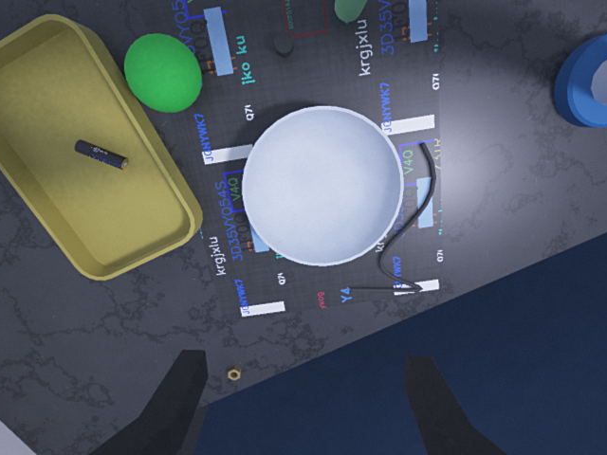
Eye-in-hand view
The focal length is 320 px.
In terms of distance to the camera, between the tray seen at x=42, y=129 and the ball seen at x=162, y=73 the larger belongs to the tray.
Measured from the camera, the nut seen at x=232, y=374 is 0.441m away.
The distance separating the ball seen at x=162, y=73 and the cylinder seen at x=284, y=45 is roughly 0.115m.
